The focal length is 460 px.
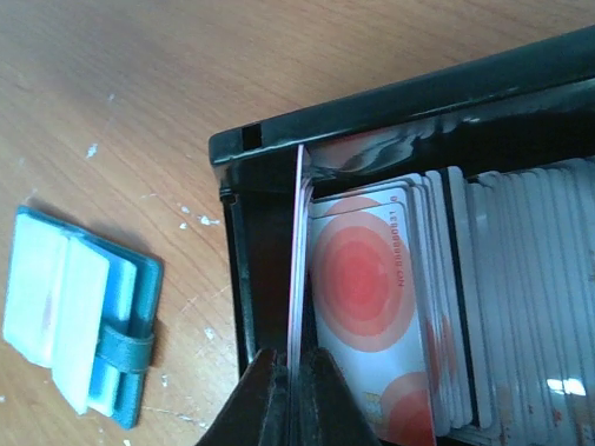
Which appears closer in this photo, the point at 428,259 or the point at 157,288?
the point at 428,259

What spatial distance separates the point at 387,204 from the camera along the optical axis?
165 mm

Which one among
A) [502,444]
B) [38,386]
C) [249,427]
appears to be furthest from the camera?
[38,386]

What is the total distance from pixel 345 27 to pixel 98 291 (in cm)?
19.5

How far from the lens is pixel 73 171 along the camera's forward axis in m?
0.314

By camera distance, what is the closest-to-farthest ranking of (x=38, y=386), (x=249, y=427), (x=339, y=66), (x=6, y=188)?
(x=249, y=427)
(x=339, y=66)
(x=38, y=386)
(x=6, y=188)

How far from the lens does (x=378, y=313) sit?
170mm

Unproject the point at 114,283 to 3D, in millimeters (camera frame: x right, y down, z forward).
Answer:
(-106, 35, 266)

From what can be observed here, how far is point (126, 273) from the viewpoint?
263mm

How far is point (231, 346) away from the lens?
0.236 metres

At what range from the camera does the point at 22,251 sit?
0.325 m

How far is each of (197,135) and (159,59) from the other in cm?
5.8

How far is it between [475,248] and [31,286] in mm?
298

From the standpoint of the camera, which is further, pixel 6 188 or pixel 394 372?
pixel 6 188

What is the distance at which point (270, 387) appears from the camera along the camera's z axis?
2.88 inches

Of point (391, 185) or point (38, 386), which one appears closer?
point (391, 185)

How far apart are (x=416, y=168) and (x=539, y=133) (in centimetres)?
4.6

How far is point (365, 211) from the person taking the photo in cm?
17.2

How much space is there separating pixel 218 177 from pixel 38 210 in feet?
0.832

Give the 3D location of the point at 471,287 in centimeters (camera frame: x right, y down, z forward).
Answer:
(5.7, 2.1, 15.1)

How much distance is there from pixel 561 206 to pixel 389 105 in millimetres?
71

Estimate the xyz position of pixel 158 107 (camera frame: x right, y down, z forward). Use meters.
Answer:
(-0.082, -0.068, 0.267)

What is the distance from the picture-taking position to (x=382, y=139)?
0.387ft
